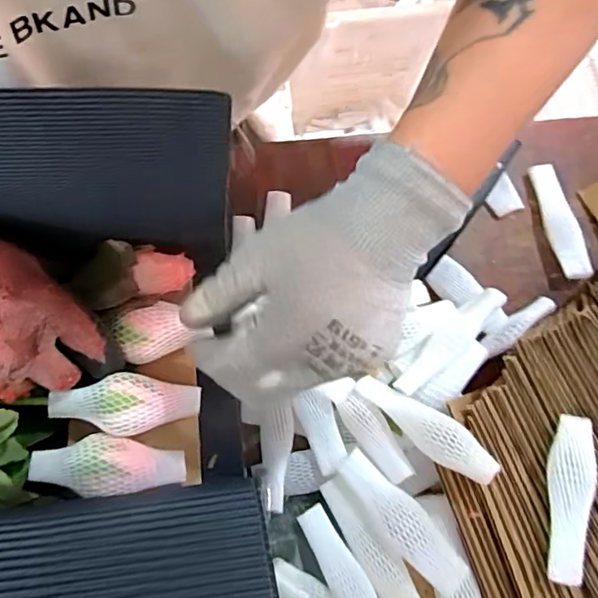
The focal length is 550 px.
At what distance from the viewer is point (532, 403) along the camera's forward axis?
37.7 centimetres

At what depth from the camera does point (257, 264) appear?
260mm

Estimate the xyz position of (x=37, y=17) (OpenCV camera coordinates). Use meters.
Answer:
(-0.098, -0.106, 0.185)

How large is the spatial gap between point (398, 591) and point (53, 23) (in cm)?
35.6

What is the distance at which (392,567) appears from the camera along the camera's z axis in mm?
355

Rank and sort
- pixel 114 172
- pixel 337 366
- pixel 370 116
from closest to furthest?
pixel 337 366, pixel 114 172, pixel 370 116

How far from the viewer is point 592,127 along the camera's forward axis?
50.1 centimetres

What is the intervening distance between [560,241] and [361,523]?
263mm

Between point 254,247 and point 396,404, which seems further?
point 396,404

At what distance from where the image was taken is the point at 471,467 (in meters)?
0.342

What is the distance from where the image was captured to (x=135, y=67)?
230 millimetres

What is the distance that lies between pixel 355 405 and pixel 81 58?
0.267 metres

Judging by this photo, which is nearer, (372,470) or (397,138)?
(397,138)

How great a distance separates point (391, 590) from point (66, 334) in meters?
0.246

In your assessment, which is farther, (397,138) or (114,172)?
(114,172)

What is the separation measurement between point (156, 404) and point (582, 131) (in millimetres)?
423

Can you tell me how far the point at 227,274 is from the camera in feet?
0.874

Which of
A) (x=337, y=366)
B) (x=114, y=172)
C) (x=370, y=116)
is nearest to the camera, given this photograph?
(x=337, y=366)

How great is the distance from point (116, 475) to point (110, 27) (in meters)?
0.223

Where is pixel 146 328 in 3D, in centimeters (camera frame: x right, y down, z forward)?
(-8.8, 1.7, 30.7)

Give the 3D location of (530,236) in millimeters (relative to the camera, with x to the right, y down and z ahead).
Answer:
(181, -51, 465)

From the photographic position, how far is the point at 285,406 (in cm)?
38.7

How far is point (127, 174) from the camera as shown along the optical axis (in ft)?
0.943
